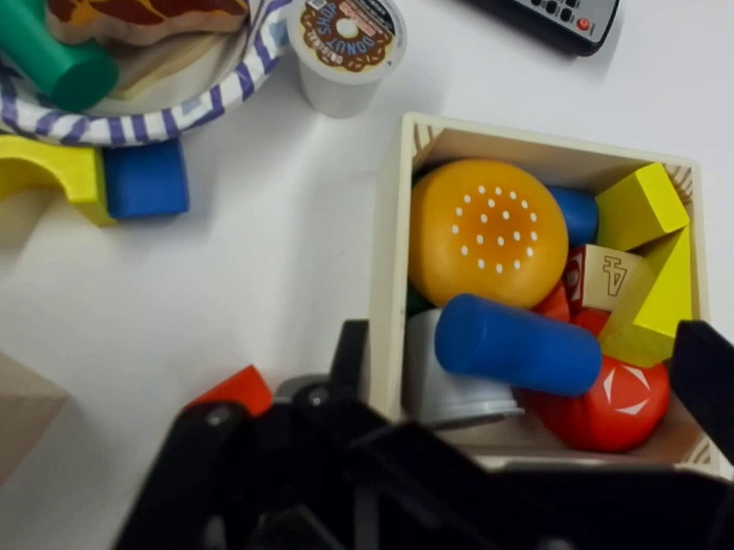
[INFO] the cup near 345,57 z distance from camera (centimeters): 23.7
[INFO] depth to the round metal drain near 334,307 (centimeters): not in view
